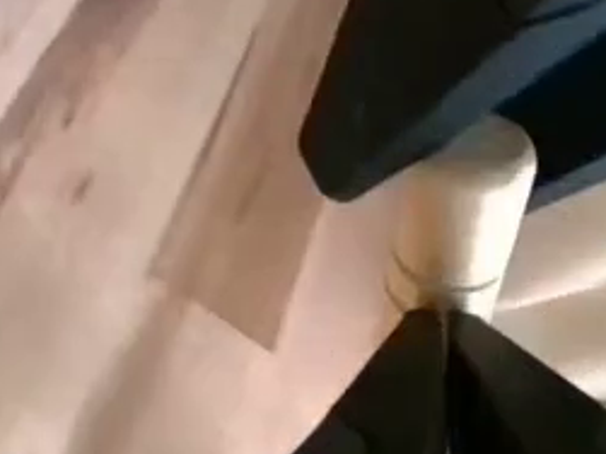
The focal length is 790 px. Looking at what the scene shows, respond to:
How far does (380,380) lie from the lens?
81mm

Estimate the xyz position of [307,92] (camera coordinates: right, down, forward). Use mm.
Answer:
(2, -40, 235)

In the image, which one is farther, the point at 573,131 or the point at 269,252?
the point at 269,252

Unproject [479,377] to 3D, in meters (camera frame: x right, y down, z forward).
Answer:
(0.019, 0.016, 0.081)

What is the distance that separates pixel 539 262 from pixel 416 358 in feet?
0.52

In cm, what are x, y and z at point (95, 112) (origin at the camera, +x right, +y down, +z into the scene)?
(-4.6, -2.6, 18.0)

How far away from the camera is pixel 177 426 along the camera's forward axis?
0.18m

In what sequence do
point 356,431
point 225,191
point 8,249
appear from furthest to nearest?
point 225,191
point 8,249
point 356,431

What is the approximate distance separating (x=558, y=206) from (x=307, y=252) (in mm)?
74

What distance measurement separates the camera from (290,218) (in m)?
0.22

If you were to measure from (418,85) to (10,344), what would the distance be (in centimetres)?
10.6

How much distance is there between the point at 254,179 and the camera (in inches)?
8.37

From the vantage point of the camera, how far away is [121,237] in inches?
7.07

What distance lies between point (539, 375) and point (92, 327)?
0.11 m

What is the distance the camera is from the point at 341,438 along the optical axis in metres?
0.07

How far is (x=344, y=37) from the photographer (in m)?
0.10

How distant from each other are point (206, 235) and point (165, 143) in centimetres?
2.5

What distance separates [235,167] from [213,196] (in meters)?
0.01

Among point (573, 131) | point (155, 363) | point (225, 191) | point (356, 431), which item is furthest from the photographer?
point (225, 191)

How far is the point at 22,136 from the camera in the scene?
16.6 centimetres

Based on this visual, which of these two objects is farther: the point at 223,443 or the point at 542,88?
the point at 223,443

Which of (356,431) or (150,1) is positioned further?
(150,1)

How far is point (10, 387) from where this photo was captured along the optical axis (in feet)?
0.51
